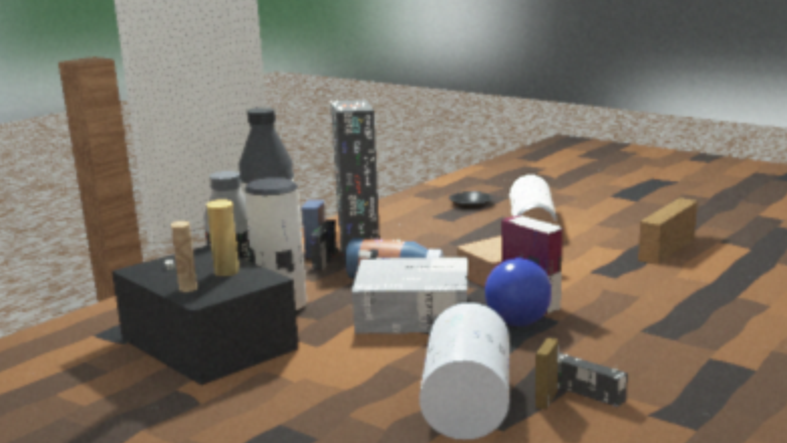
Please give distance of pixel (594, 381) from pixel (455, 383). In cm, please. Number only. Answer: 13.6
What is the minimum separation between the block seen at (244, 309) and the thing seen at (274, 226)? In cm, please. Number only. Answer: 2.3
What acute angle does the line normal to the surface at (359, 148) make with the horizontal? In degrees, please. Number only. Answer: 0
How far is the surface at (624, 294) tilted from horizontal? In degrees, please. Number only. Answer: 0
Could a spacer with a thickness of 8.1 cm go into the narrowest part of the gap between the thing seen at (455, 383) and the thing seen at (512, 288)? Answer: No.
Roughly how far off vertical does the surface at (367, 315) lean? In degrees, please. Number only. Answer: 0
